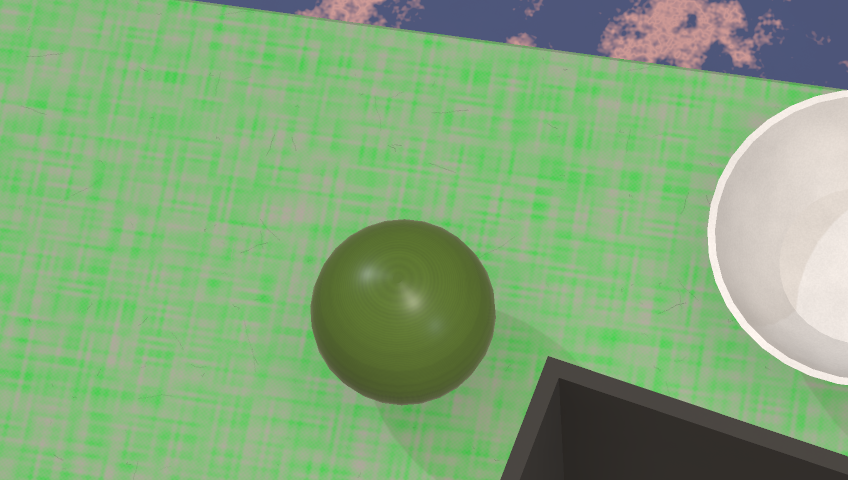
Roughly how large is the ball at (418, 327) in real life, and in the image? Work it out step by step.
Actual size ~ 7.2 cm
Opposite edges: (338, 247), (468, 377)
Size in pixels = sqrt((468 - 338)**2 + (377 - 247)**2) = 184 px
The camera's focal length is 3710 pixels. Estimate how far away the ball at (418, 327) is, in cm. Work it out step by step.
Distance from the camera = focal length * actual size / size in pixels = 3710 * 7.2 / 184 = 145.2 cm
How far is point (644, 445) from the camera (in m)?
1.33
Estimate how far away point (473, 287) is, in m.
1.43
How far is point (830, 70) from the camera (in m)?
2.24
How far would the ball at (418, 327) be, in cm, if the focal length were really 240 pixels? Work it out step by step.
Distance from the camera = focal length * actual size / size in pixels = 240 * 7.2 / 184 = 9.4 cm
